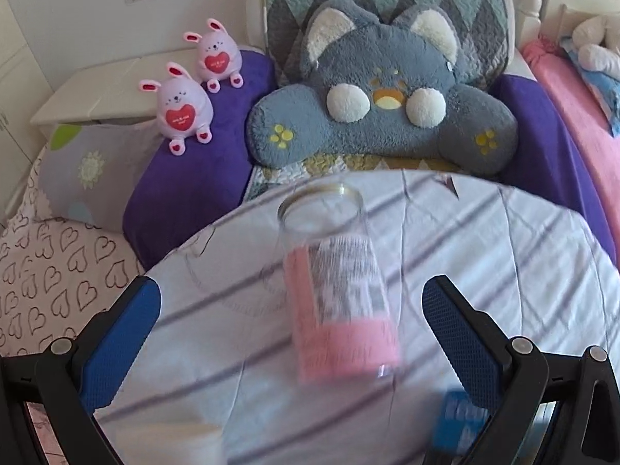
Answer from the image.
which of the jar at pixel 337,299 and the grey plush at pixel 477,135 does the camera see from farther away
The grey plush sits farther back.
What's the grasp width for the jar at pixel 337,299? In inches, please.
Approximately 2.4 inches.
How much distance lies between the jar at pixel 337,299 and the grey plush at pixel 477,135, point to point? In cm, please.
It's about 61.7 centimeters.
